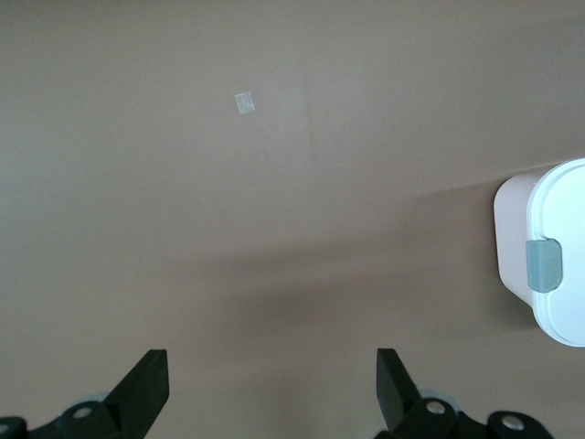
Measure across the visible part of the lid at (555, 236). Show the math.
True span: about 21.5 cm
Opposite edges: (555, 167), (555, 338)
Span in the image = 338 - 167 = 171 px
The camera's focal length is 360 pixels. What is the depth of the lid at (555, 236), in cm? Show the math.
Distance = focal length * true span / span in the image = 360 * 21.5 / 171 = 45.3 cm
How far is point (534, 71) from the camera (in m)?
0.53
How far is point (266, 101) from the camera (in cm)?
53.8
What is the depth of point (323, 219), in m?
0.57
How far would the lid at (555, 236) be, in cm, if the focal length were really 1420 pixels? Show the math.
Distance = focal length * true span / span in the image = 1420 * 21.5 / 171 = 178.5 cm
